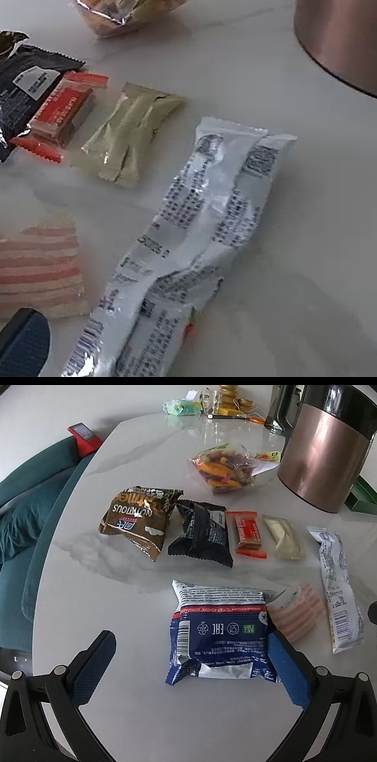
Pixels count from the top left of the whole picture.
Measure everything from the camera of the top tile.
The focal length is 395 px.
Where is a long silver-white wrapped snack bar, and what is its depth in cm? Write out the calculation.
Location: (176, 267)
Endpoints: (128, 252), (215, 294)
Size in pixels = sqrt((215 - 128)^2 + (294 - 252)^2) = 97 px
Physical size ≈ 4.2 cm
Depth = focal length * physical size / size in pixels = 395 * 4.2 / 97 = 17.1 cm
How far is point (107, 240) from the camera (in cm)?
18.3
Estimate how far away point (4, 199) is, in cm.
20.0
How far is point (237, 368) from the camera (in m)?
0.150
